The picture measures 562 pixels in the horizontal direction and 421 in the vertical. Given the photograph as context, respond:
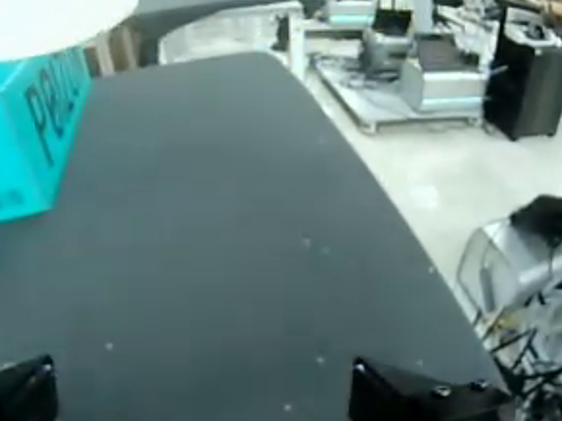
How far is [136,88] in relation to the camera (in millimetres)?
662

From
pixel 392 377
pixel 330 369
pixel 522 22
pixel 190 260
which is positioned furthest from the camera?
pixel 522 22

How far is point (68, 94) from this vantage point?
1.761 feet

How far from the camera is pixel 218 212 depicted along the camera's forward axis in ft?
1.348

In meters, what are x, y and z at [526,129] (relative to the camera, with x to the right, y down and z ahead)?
(1.380, -0.452, 1.954)

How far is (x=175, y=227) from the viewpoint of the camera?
393 mm

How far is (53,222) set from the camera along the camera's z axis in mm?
400

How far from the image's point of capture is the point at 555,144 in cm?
201.8

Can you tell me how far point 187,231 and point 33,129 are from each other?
0.700ft

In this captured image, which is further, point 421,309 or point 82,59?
point 82,59

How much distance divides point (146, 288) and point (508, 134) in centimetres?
221.3

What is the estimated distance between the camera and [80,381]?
0.858 feet

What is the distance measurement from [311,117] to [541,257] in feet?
2.616

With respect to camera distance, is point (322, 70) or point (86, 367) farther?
point (322, 70)

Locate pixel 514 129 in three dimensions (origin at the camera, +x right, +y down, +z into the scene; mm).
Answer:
(1287, -442, 1942)

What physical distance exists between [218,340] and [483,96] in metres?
2.186

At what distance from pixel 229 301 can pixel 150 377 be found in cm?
9.0

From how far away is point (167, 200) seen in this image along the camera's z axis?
42.6 cm

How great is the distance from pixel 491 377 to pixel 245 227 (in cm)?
26.1

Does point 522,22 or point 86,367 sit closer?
point 86,367

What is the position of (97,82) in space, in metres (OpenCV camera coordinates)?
(-0.344, -0.253, 0.706)

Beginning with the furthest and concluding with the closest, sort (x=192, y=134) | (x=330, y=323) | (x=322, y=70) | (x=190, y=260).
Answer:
(x=322, y=70), (x=192, y=134), (x=190, y=260), (x=330, y=323)

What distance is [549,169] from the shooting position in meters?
1.814
